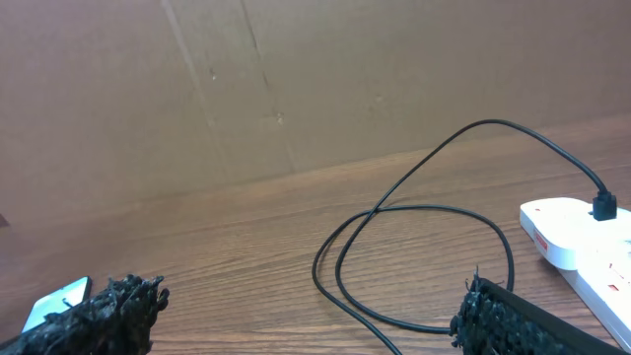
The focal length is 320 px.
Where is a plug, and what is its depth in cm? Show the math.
Position in the image: (605, 203)
Endpoints: (604, 191), (604, 220)
Size in pixels = 220 - 191 = 29 px
Real size: about 2.4 cm
Depth = focal length * real size / size in pixels = 320 * 2.4 / 29 = 26.5 cm
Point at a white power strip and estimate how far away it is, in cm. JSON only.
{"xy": [584, 245], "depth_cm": 25.6}
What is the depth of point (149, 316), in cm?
9.1
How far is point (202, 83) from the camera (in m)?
0.61
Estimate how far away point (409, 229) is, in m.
0.41
